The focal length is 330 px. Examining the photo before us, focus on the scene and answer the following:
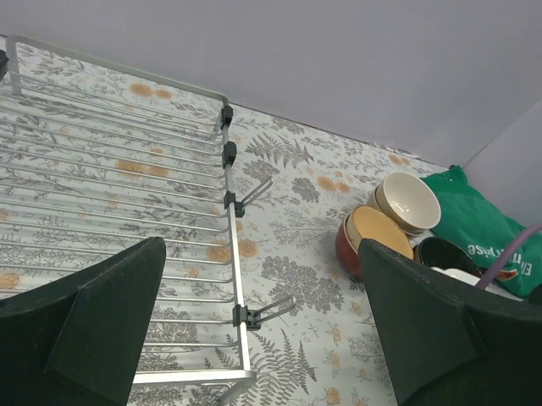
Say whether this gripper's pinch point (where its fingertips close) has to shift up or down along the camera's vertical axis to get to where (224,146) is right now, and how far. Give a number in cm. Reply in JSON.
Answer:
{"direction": "up", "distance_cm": 10.2}

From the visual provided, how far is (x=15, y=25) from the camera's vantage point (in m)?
0.56

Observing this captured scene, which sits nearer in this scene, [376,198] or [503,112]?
[376,198]

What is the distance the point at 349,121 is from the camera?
810 millimetres

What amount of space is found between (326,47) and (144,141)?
0.41 meters

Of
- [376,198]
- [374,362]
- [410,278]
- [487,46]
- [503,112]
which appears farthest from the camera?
[503,112]

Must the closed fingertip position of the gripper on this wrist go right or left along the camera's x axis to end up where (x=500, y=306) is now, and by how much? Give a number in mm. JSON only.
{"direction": "right", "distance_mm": 55}

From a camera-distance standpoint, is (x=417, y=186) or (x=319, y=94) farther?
(x=319, y=94)

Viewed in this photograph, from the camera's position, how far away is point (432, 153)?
0.93 meters

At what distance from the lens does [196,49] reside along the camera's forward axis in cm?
63.1

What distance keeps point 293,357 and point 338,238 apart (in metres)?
0.19

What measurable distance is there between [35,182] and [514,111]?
1.05 metres

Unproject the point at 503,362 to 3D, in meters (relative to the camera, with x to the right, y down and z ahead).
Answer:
(0.045, 0.029, 0.061)

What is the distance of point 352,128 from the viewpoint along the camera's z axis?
829 mm

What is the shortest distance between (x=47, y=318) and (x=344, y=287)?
46.9 centimetres

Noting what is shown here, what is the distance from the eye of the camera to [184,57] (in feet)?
2.10

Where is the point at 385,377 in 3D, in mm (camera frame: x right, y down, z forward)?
(158, 224, 429)

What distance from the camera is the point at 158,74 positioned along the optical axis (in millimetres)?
660

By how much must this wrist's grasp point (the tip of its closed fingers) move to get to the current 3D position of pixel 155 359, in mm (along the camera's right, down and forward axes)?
(-109, 138, 185)

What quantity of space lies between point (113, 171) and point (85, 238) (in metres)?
0.12

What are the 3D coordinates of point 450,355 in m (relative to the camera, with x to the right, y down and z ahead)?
(0.044, 0.036, 0.078)

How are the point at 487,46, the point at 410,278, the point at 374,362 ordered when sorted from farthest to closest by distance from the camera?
the point at 487,46, the point at 374,362, the point at 410,278

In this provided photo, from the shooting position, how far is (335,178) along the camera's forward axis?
67.3 centimetres

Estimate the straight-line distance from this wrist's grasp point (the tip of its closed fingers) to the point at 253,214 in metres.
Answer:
0.37

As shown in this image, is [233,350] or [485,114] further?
[485,114]

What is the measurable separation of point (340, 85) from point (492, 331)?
2.420 feet

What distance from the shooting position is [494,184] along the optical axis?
886 mm
